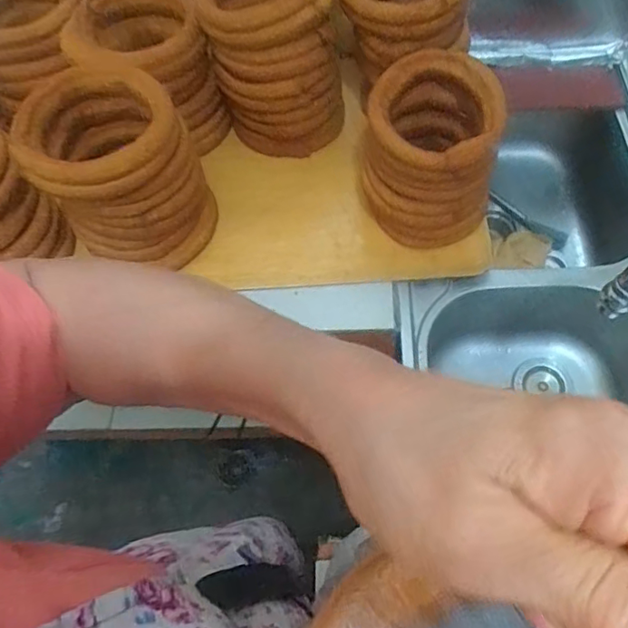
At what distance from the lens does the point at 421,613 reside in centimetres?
17.7

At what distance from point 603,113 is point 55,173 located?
82.6 cm

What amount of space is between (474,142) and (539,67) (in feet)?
1.539

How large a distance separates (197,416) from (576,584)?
40.07 inches

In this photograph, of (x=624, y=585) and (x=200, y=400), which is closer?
(x=624, y=585)

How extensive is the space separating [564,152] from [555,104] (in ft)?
0.324

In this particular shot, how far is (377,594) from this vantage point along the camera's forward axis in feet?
0.600

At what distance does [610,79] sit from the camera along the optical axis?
34.46 inches

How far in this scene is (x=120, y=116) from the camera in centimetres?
72.0

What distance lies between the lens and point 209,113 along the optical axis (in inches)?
32.89

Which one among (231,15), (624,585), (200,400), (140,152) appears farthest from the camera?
(231,15)

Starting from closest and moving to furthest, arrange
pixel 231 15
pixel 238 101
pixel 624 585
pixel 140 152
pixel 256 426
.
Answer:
pixel 624 585, pixel 140 152, pixel 231 15, pixel 238 101, pixel 256 426

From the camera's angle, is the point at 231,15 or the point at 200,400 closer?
the point at 200,400

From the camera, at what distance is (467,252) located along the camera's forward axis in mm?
754

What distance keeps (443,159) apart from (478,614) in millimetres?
518

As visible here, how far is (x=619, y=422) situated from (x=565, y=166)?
994mm

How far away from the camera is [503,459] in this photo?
0.131 m

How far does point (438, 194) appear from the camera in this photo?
25.83 inches

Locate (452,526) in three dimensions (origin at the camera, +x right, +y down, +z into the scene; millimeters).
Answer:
(33, 50, 129)

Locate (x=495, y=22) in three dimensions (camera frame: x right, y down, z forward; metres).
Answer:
(0.334, -0.534, 0.981)

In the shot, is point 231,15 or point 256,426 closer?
point 231,15

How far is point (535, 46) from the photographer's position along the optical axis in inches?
36.47

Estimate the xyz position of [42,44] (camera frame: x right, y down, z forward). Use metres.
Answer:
(-0.364, -0.366, 0.788)
